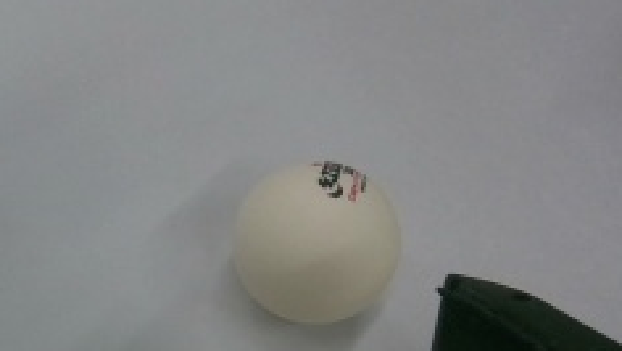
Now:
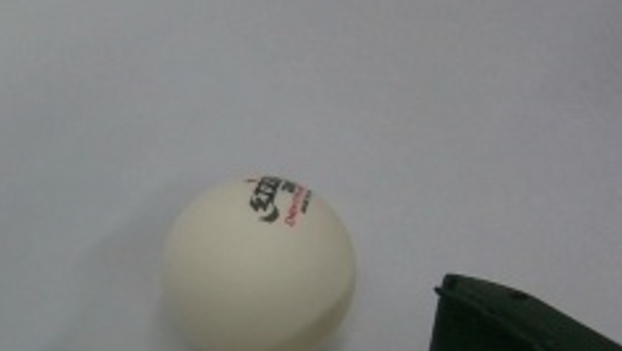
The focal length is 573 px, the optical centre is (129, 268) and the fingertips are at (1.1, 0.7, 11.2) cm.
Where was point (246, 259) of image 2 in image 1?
[315, 229]
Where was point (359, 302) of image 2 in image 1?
[398, 275]
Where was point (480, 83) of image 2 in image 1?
[501, 92]
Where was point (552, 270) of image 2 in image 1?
[564, 260]
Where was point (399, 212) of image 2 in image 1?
[429, 202]
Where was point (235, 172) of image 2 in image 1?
[295, 158]
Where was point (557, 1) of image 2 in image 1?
[571, 20]
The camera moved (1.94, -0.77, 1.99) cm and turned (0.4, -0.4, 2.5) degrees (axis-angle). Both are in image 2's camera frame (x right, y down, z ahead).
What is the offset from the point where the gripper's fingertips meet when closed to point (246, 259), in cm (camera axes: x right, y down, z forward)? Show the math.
Same point in image 1: (315, 229)
Lens distortion: small
Without the rotation = (315, 229) rotated by (-0.4, 0.4, -2.5) degrees = (318, 225)
Shift in x = 318 - 246 = 72 px
Pixels from centre = 318 - 129 = 189 px
Depth = (focal length * move right - pixels from centre * move ahead) / shift = (573 * 1.94 - 189 * 1.99) / 72 = (1111.62 - 376.11) / 72 = 735.51 / 72 = 10.2 cm
Right of the camera = (x - centre x) * depth / focal length = (246 - 129) * 10.2 / 573 = 2.1 cm
Down from the camera = (y - centre y) * depth / focal length = (259 - 268) * 10.2 / 573 = -0.2 cm
Offset = (right, down, depth) - fingertips = (2.1, -0.2, 10.2) - (1.1, 0.7, 11.2) = (1.0, -0.9, -1.0) cm
Between the fingers? maybe
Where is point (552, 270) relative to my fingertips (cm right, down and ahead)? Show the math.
Same point in image 1: (564, 260)
Lens distortion: small
Without the rotation = (564, 260) rotated by (-0.4, 0.4, -2.5) degrees = (570, 245)
Shift in y = 245 - 270 = -25 px
Pixels from centre = 245 - 268 = -23 px
Depth = (focal length * move down - pixels from centre * move ahead) / shift = (573 * (-0.77) - (-23) * 1.99) / (-25) = (-441.21 - (-45.77)) / (-25) = -395.44 / (-25) = 15.8 cm
Right of the camera = (x - centre x) * depth / focal length = (552 - 129) * 15.8 / 573 = 11.7 cm
Down from the camera = (y - centre y) * depth / focal length = (270 - 268) * 15.8 / 573 = 0.1 cm
Offset = (right, down, depth) - fingertips = (11.7, 0.1, 15.8) - (1.1, 0.7, 11.2) = (10.6, -0.6, 4.6) cm
Between the fingers? no
